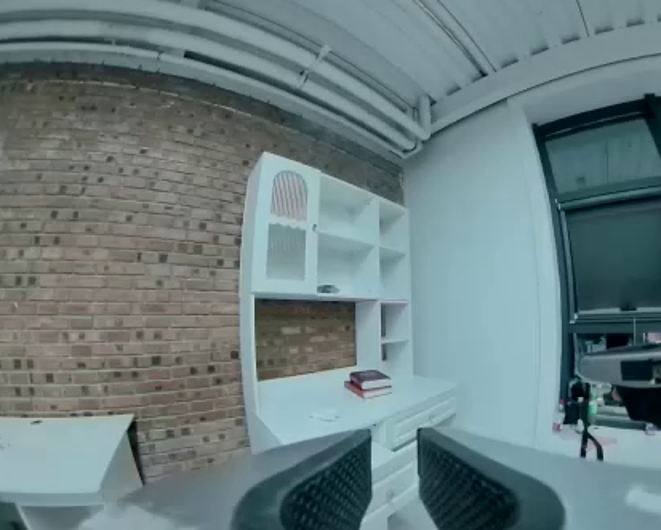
Question: Tell me whether the desk at (349, 405) is closer to the camera than the spot at pixel (522, 125).
Answer: Yep

Question: Tell me the distance from the camera to the spot at pixel (228, 199). Tell me briefly.
Answer: Roughly 4.3 ft.

Question: At what distance from the camera does the spot at pixel (469, 343) appear? Tell me briefly.
Answer: Its depth is about 4.4 ft.

